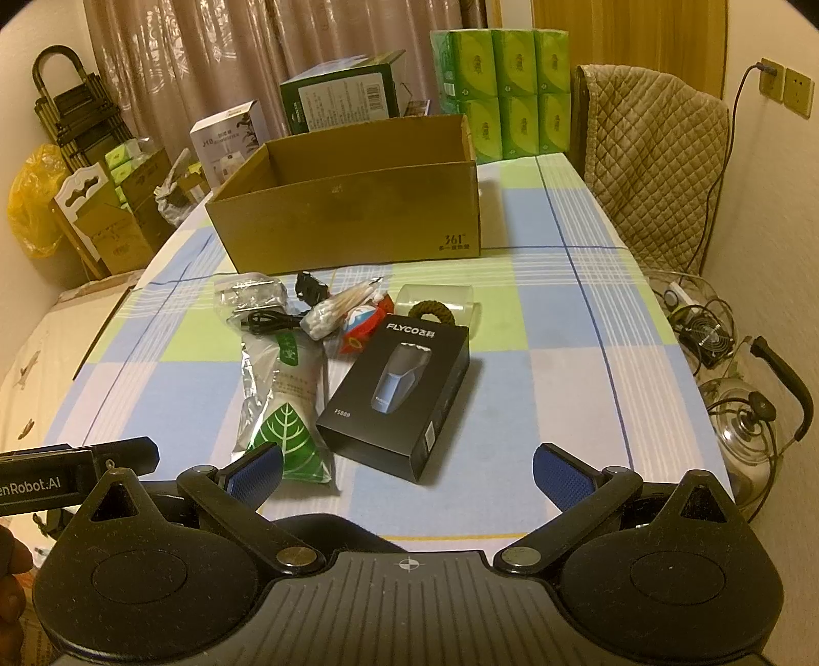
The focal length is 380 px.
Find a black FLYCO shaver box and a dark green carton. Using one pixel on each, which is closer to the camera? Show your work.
Black FLYCO shaver box: pixel (400, 395), depth ≈ 28.3 cm
Dark green carton: pixel (343, 98), depth ≈ 54.6 cm
Compare the depths: 28.3 < 54.6
Closer: black FLYCO shaver box
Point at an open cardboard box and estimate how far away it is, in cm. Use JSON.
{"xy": [353, 215], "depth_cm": 41.7}
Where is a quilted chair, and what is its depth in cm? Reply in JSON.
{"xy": [661, 154], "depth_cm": 64.1}
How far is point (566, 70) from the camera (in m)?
0.53
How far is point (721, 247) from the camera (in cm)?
71.0
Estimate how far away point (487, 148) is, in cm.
62.1
